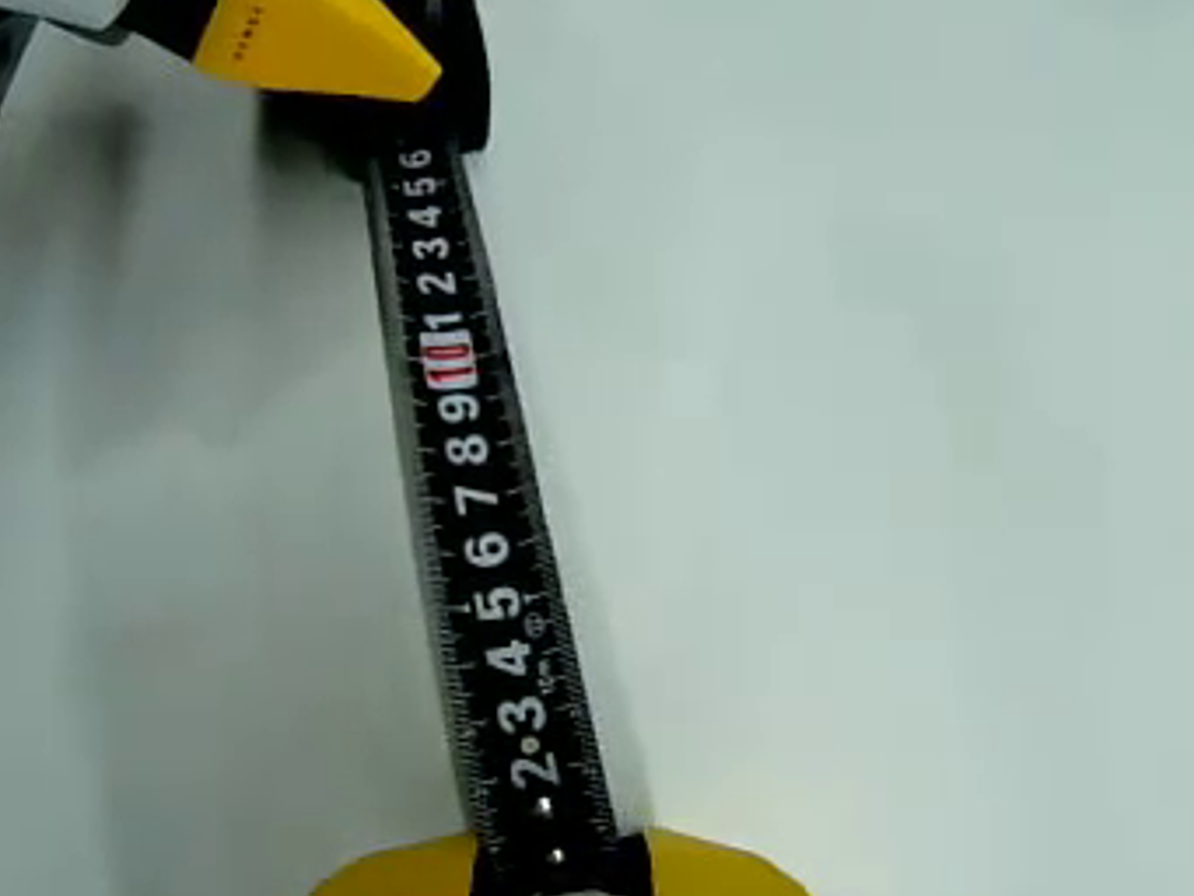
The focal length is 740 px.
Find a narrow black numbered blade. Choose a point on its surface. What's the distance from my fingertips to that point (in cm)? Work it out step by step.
Where the fingertips would meet: at (583, 804), depth ≈ 12.5 cm
Narrow black numbered blade: at (519, 715), depth ≈ 11.3 cm
Forward = object depth - fingertip depth = 11.3 - 12.5 = -1.2 cm
Right of the fingertips ≈ -1.1 cm
Down from the fingertips ≈ -2.2 cm
Distance = √(forward² + right² + down²) = √((-1.2)² + (-1.1)² + (-2.2)²) = 2.7 cm
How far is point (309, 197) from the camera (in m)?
0.18
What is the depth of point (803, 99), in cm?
18.0
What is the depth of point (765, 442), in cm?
15.0
